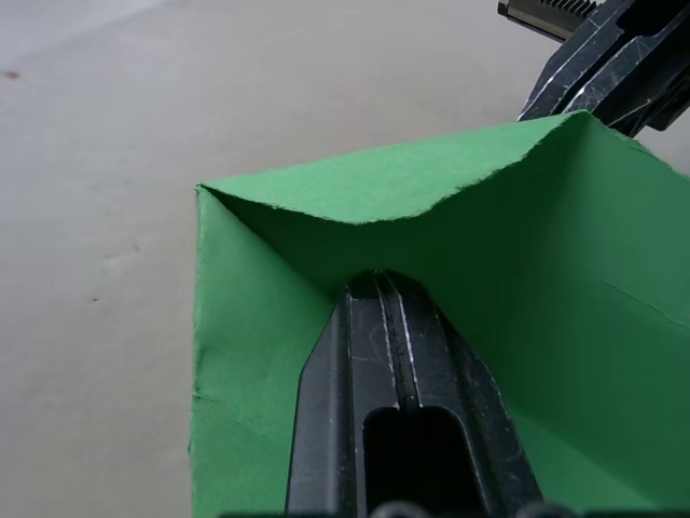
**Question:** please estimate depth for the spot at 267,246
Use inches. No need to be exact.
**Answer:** Somewhere near 4 in.

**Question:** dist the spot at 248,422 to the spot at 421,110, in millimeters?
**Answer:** I get 132 mm.

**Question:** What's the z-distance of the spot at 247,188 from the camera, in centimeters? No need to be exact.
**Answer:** Around 10 cm.

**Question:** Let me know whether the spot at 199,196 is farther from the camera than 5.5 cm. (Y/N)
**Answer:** Y

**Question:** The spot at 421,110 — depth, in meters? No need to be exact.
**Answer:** It's 0.16 m away.

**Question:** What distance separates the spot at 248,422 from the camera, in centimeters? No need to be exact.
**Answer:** Somewhere near 7 cm.

